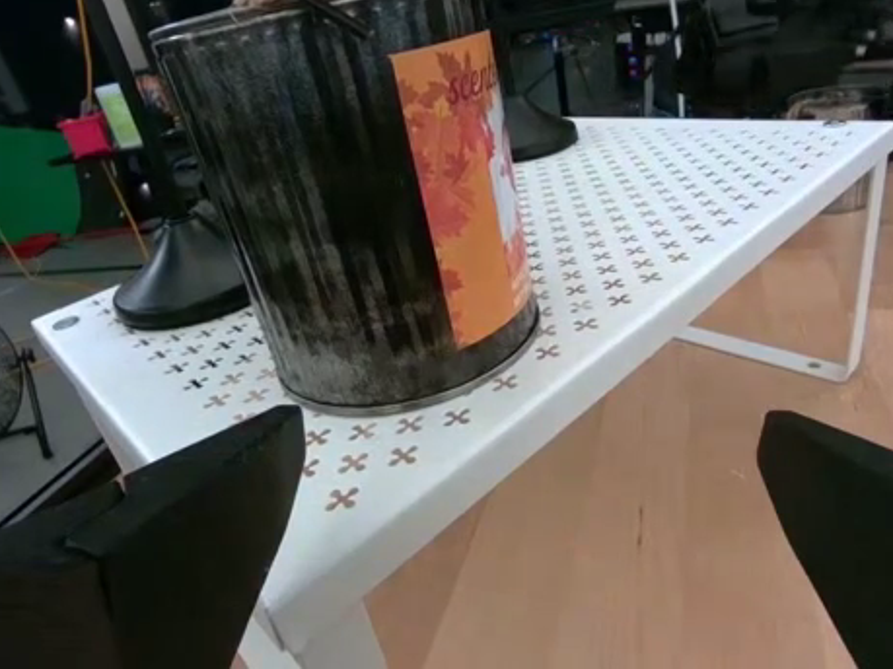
> Check whether the orange paper tag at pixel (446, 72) lies right of the TCP.
No
> How far above or below the gripper's pointing line is the orange paper tag in the wrist camera image? [mm]
60 up
> Q: fingertip offset to the tin can at pixel (345, 123) in gripper frame? [mm]
34 left / 51 up / 30 forward
> depth of the orange paper tag
[mm] Number only.
125
